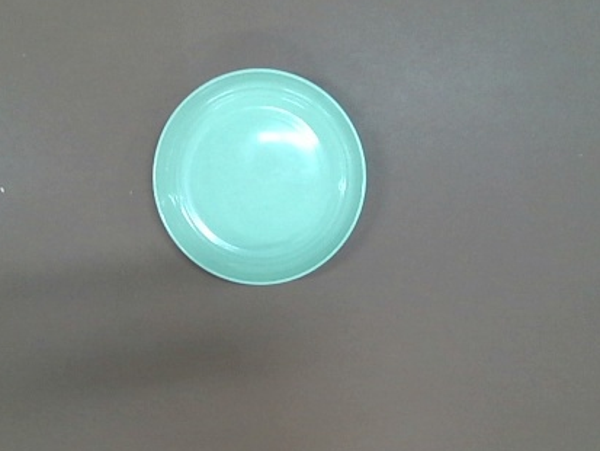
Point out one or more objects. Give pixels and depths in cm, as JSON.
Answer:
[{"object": "mint plate", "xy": [257, 175], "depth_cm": 54.4}]

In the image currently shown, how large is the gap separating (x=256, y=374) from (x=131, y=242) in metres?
0.18

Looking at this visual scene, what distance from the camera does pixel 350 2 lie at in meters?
0.53

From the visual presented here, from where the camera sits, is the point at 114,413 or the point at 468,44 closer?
the point at 468,44

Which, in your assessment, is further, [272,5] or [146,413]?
[146,413]

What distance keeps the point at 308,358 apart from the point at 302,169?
0.19 metres

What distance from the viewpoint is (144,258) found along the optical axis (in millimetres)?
557

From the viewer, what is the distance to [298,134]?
540 millimetres

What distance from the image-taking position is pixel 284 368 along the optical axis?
56.8 centimetres

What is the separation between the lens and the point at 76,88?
0.54 metres

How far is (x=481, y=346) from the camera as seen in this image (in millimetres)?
566

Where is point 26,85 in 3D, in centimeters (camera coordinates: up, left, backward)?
(13.5, 26.4, -54.0)

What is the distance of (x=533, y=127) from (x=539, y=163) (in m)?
0.03

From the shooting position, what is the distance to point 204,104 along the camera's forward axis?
530mm

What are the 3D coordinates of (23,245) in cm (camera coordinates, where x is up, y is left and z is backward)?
(-2.0, 28.0, -55.5)

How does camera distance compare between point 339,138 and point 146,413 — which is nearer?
point 339,138

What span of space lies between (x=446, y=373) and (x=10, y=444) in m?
0.47

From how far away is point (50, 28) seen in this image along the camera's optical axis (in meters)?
0.54
